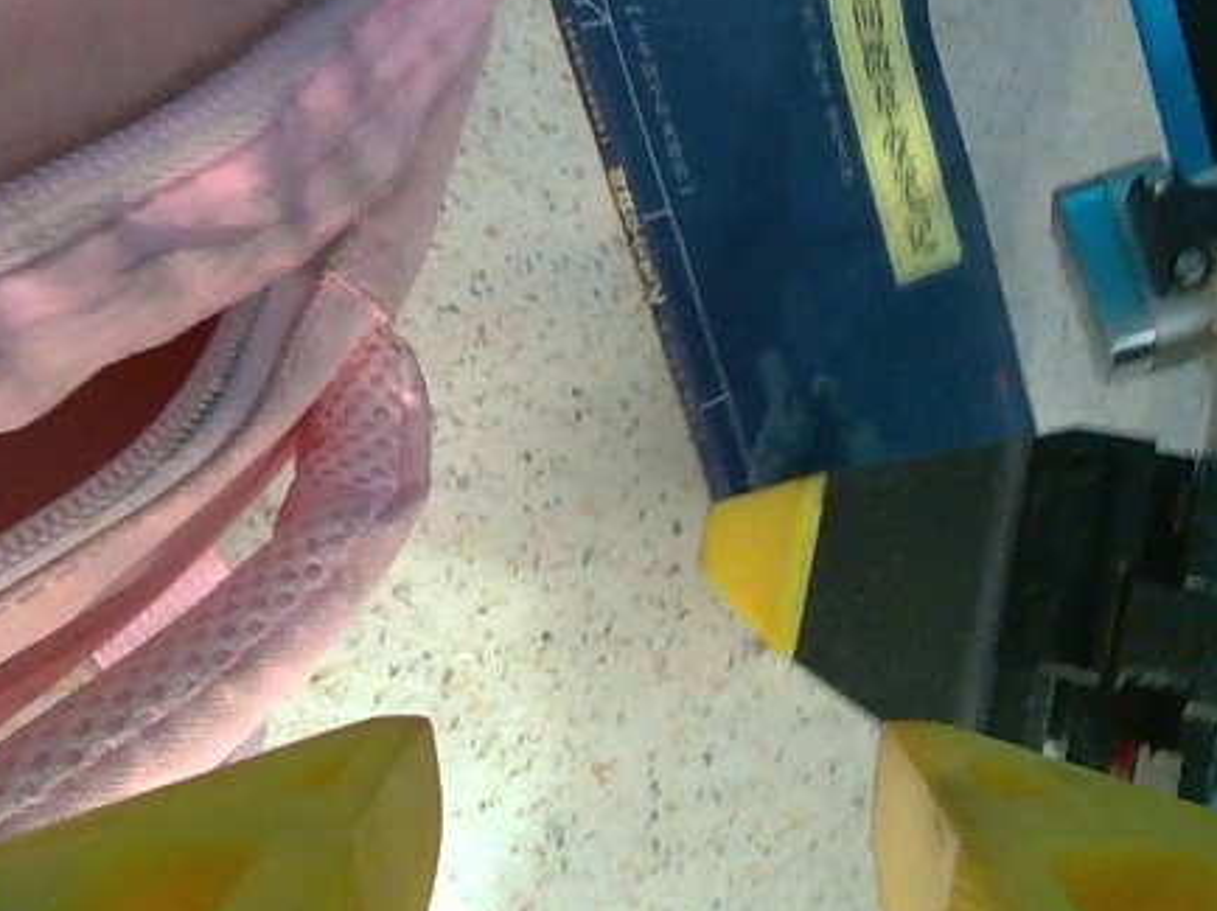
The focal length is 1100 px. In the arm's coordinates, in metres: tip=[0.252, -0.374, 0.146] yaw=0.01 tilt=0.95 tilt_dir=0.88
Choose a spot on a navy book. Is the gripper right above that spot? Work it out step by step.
Navy book: pixel (761, 79)
Going straight down, the gripper lands at: (154, 685)
Gap right in the image: about 0.139 m
Gap up in the image: about 0.155 m
Image right, in the arm's axes = (cos(yaw), sin(yaw)) = (cos(0.01), sin(0.01)) = (1.000, 0.010)
Image up, in the arm's axes = (-sin(yaw), cos(yaw)) = (-0.010, 1.000)
Move = gap right * image right + gap up * image up = 0.139 * (1.000, 0.010) + 0.155 * (-0.010, 1.000) = (0.137, 0.156) m
New position = tip + move = (0.252, -0.374) + (0.137, 0.156) = (0.389, -0.218) m
Length of the move = sqrt(0.137^2 + 0.156^2) = 0.208 m
Lined up (within 0.02 m)? 0.208 >= 0.02, so no
